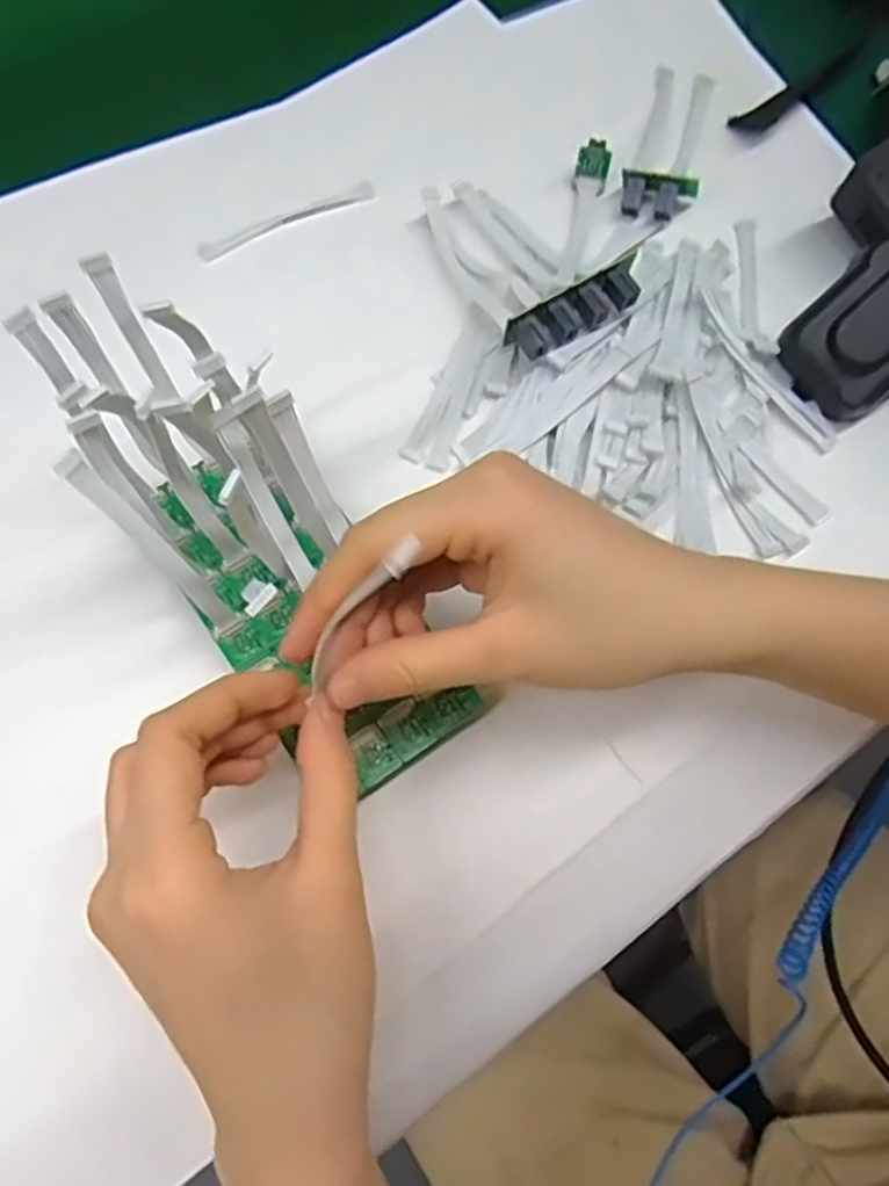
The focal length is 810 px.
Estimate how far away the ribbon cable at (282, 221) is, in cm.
39.6
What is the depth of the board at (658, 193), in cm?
39.2
